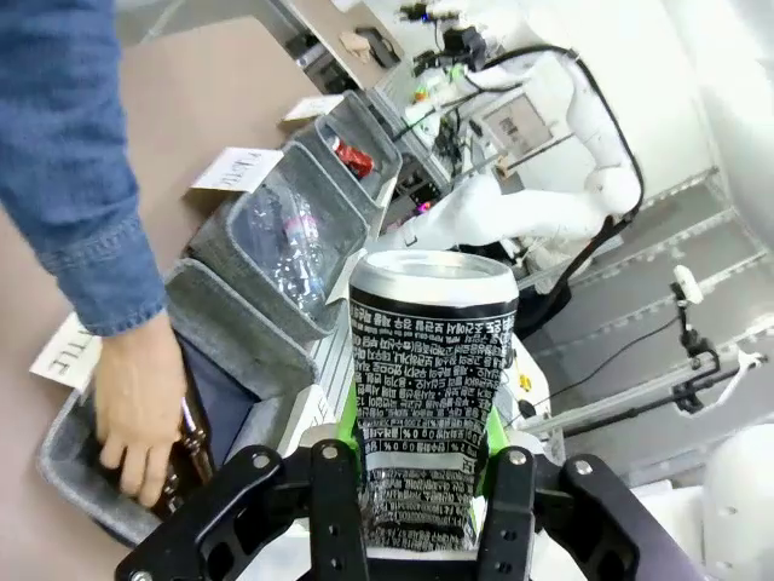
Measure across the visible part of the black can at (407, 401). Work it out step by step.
Actual size ≈ 3.7 cm
Endpoints: (357, 401), (494, 401)
Size in pixels = 494 - 357 = 137 px
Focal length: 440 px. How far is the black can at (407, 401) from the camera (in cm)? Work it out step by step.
Depth = focal length · actual size / size in pixels = 440 · 3.7 / 137 = 11.9 cm
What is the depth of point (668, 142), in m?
3.027
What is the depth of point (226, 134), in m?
0.766
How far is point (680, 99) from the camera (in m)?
2.717
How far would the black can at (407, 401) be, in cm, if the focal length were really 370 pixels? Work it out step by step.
Depth = focal length · actual size / size in pixels = 370 · 3.7 / 137 = 10.0 cm
